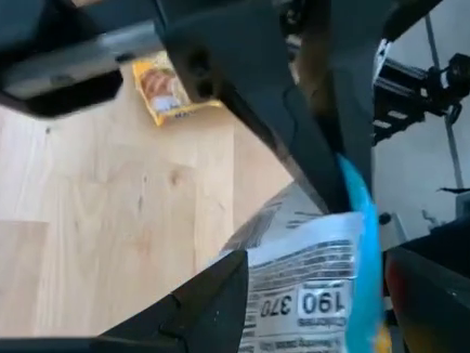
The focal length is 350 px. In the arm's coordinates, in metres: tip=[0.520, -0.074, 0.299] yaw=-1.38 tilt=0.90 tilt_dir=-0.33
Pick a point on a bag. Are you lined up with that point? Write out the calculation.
Bag: at (311, 314)
Where the gripper would land if lowered vertically: (314, 259)
Offset right in the image ≈ -0.005 m
Offset up in the image ≈ -0.017 m
Image right, in the arm's axes = (cos(yaw), sin(yaw)) = (cos(-1.38), sin(-1.38)) = (0.190, -0.982)
Image up, in the arm's axes = (-sin(yaw), cos(yaw)) = (0.982, 0.190)
Move = offset right × image right + offset up × image up = -0.005 × (0.190, -0.982) + (-0.017) × (0.982, 0.190) = (-0.018, 0.002) m
Goal = tip + move = (0.520, -0.074) + (-0.018, 0.002) = (0.502, -0.072) m
Length of the move = √((-0.018)² + 0.002²) = 0.018 m
Lined up (within 0.02 m)? 0.018 < 0.02, so yes
